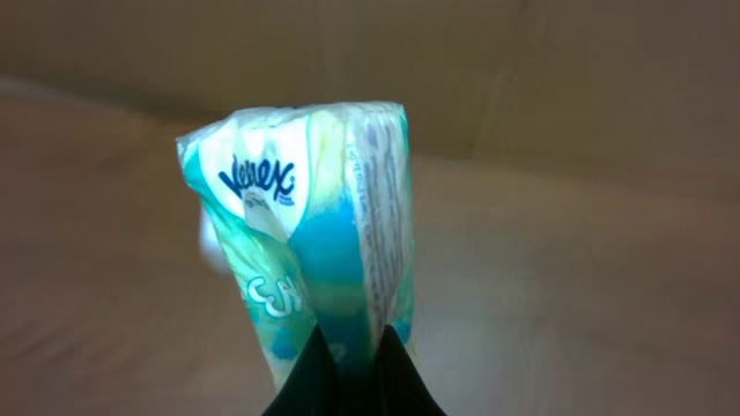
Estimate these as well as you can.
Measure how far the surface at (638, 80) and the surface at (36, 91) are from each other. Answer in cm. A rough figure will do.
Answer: about 68cm
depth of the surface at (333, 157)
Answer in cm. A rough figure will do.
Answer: about 7cm
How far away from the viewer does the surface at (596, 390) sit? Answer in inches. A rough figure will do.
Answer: about 12in
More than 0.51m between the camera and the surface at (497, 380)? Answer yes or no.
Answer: no
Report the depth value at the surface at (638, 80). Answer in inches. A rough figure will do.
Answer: about 12in
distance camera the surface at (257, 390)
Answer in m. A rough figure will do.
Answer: about 0.32m
